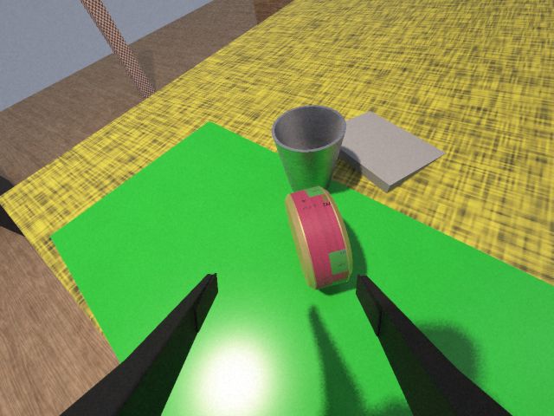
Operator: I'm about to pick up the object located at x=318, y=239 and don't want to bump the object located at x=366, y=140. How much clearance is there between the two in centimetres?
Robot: 8.7 centimeters.
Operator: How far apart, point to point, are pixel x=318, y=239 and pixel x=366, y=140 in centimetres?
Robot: 20.9 centimeters.
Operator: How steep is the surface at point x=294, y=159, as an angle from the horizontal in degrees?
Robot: 82°.
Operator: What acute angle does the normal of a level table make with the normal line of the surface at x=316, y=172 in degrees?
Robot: 82°.
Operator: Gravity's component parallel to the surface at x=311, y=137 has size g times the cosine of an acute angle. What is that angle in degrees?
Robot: 8°.
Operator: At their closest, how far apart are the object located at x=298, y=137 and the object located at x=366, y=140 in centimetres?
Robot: 3.0 centimeters.
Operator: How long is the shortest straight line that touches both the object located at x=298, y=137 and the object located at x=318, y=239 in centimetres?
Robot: 2.5 centimeters.
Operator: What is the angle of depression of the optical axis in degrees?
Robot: 55°.
